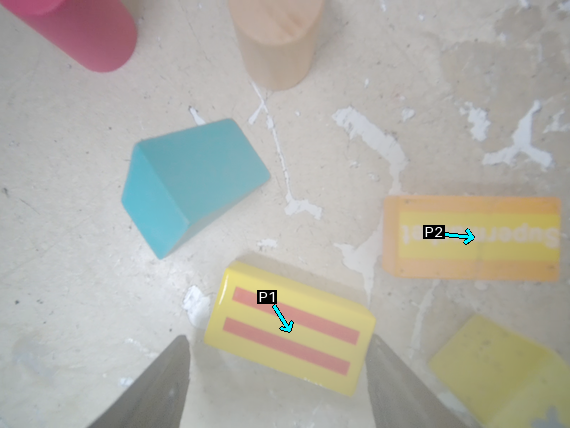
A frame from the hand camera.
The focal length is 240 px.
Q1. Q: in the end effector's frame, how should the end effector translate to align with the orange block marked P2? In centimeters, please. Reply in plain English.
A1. Correction is 7.2 cm to the right and 4.1 cm up.

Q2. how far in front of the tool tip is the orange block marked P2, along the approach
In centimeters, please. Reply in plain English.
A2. 1.1 cm ahead.

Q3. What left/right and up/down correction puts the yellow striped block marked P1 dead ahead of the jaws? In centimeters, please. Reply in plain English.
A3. 0.6 cm to the right and 1.1 cm up in the end effector's frame.

